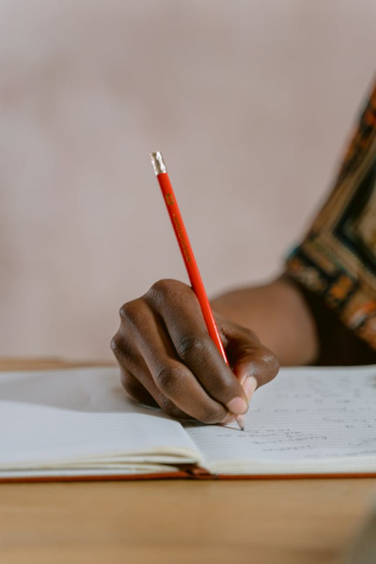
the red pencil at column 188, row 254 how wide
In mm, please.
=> The red pencil at column 188, row 254 is roughly 6 mm across.
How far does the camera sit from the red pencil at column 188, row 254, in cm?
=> The red pencil at column 188, row 254 sits 59.2 cm from the camera.
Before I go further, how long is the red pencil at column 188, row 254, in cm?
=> Tip to tip, the red pencil at column 188, row 254 measures about 17.5 cm.
